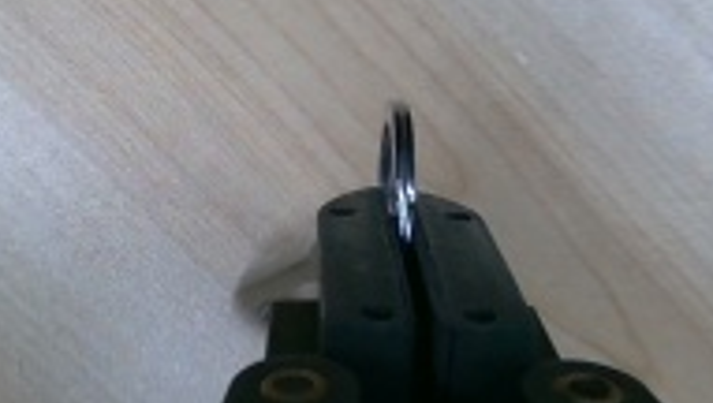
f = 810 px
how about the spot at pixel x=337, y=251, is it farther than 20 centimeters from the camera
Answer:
No.
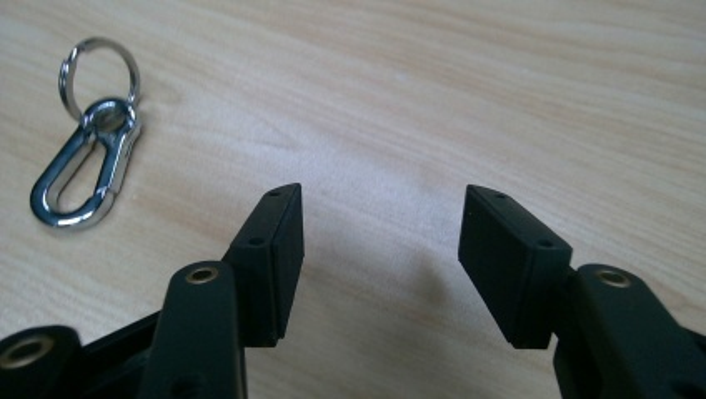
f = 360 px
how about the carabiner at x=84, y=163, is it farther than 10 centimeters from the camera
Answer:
Yes.
